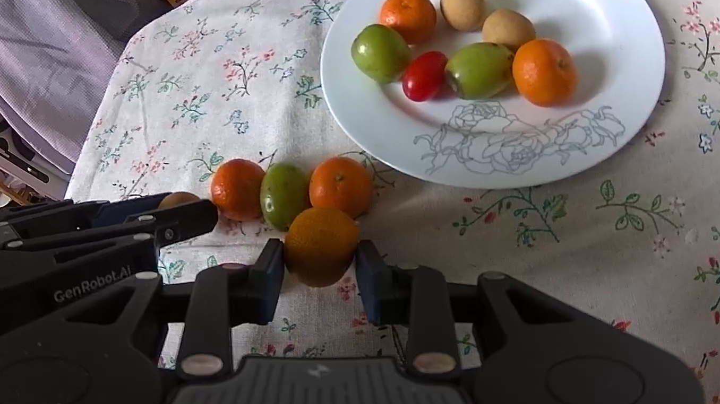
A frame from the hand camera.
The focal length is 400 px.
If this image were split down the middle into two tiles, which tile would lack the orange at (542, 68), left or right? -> left
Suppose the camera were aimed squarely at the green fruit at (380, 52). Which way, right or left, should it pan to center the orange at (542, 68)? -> right
